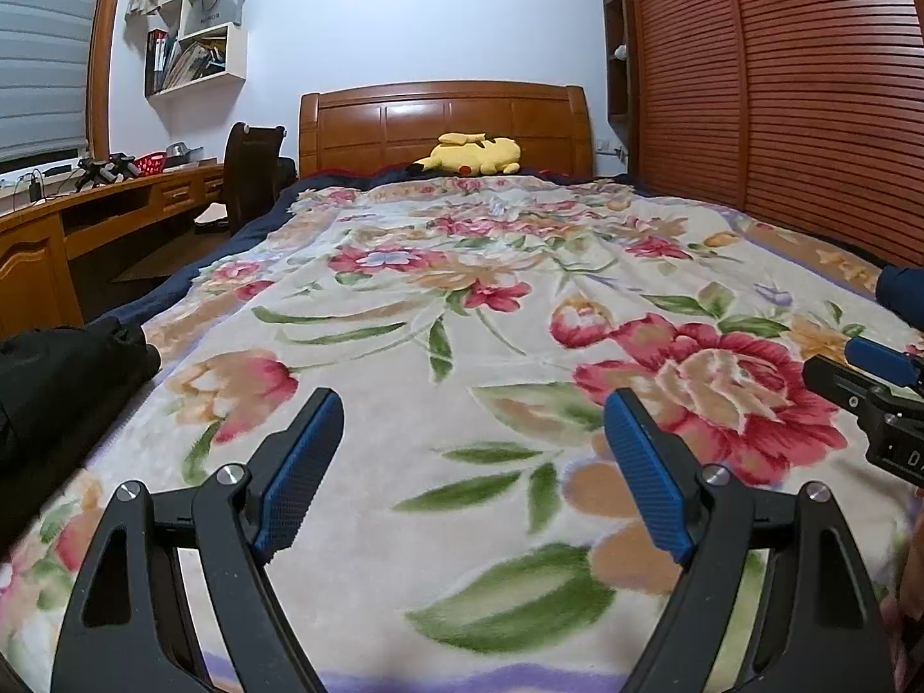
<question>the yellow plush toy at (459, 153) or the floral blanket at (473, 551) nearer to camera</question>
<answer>the floral blanket</answer>
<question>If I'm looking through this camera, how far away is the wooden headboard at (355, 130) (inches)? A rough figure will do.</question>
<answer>68 inches</answer>
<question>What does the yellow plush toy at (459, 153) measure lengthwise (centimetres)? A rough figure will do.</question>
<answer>38 centimetres</answer>
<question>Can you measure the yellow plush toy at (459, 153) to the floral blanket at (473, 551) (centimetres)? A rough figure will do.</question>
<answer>165 centimetres</answer>
